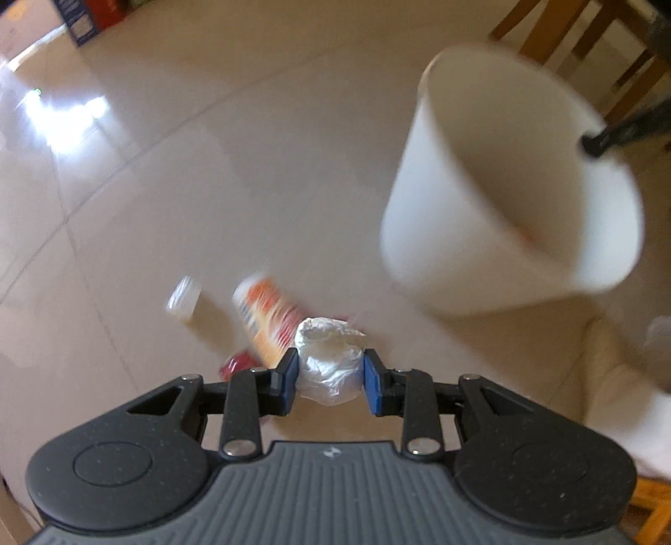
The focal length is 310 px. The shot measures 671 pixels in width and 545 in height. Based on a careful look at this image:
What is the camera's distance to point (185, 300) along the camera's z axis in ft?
1.239

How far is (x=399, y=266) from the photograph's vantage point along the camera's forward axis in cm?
37.6

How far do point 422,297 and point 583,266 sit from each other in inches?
8.35

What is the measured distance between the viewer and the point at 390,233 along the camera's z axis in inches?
14.28

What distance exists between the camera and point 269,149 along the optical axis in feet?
1.473

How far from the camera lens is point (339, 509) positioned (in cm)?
4.4

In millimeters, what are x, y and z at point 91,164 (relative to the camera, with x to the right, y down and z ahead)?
(-474, -235, 431)

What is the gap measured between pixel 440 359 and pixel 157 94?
71.5cm

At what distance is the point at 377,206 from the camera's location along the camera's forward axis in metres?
0.440

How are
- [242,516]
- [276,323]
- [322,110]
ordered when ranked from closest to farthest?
[242,516] → [276,323] → [322,110]

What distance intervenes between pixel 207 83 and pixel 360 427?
26.08 inches

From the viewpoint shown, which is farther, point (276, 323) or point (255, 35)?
point (255, 35)

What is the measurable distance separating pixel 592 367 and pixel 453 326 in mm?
292

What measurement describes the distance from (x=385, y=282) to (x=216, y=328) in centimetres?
23.8

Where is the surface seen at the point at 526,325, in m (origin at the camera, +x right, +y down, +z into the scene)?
(0.308, 0.066, 0.423)

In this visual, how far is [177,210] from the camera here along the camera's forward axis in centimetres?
42.0

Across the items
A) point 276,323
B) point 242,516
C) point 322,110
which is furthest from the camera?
point 322,110

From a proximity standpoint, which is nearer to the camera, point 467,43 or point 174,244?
point 174,244

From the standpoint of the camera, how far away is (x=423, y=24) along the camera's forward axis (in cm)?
55.4

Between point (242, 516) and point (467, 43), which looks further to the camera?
point (467, 43)

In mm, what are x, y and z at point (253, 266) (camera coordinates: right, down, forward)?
(-110, -25, 411)

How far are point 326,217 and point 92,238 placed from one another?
399mm

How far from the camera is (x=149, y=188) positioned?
42.6 centimetres
